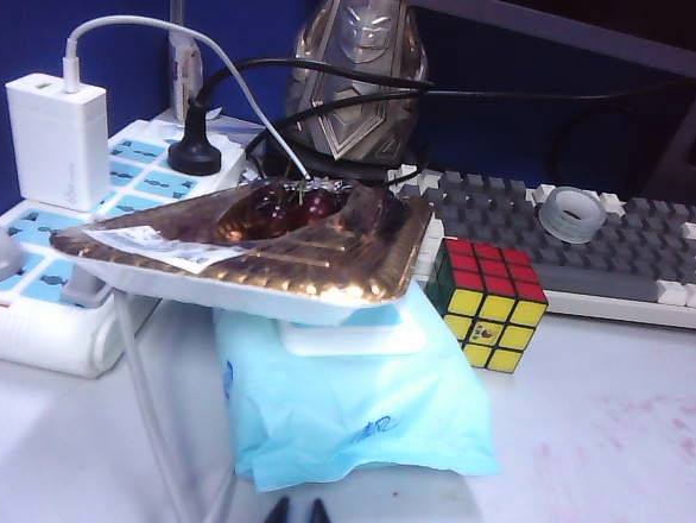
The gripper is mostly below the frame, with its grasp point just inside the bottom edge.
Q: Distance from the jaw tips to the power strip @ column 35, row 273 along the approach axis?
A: 180 millimetres.
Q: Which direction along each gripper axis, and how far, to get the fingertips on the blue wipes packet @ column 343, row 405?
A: Right 4 millimetres, then down 75 millimetres, then forward 110 millimetres.
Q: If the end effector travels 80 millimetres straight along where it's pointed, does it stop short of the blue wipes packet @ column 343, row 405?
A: Yes.
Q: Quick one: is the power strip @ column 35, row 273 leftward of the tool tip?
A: Yes.
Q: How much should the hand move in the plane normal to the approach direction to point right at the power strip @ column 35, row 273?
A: Left 155 millimetres, then down 49 millimetres.
